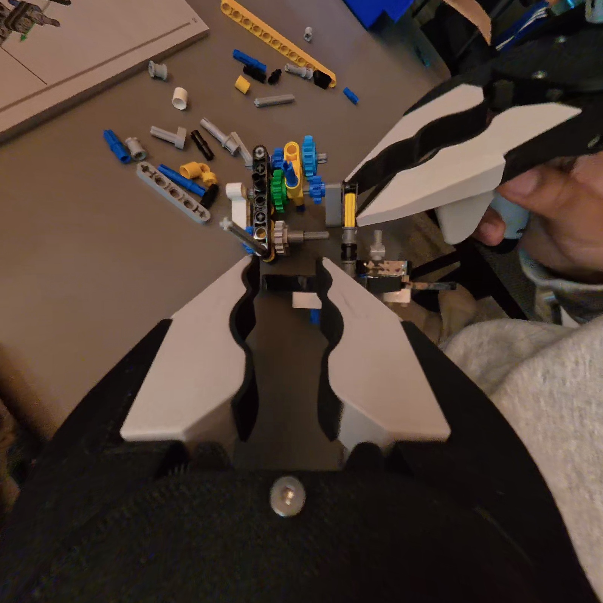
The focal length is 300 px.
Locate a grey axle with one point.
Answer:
(242, 236)

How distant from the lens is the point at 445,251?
32.9 centimetres

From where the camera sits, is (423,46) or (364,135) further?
(423,46)

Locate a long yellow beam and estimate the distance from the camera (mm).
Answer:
(275,39), 220 mm

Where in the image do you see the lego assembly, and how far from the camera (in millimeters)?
[283, 192], 146 millimeters

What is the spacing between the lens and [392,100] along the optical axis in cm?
32.2

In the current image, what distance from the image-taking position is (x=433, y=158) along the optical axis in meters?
0.136

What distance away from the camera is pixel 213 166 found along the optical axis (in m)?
0.165

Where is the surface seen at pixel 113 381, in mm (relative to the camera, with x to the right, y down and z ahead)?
(-46, 19, 74)

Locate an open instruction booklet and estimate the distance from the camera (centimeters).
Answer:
[48, 24], 12.9 centimeters

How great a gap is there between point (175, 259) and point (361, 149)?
197 millimetres

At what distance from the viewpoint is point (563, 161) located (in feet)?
0.531

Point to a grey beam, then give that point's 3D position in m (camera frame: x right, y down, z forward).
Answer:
(173, 192), at (-0.063, -0.054, 0.147)

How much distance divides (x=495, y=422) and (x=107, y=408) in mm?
85

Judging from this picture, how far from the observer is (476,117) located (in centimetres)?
15.7

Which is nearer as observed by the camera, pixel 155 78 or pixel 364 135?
pixel 155 78

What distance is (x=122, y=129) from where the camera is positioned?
140 millimetres

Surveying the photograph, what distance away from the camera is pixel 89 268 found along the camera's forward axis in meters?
0.118

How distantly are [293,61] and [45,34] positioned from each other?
0.170m

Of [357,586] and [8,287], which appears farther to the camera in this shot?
[8,287]

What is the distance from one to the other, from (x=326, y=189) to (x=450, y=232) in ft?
0.248

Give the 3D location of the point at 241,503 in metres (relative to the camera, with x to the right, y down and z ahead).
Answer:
(-0.010, 0.032, 0.050)
